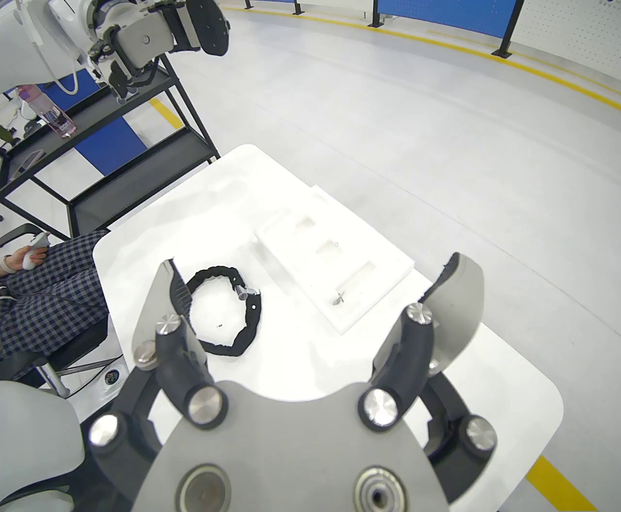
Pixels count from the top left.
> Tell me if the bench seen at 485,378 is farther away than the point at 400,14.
no
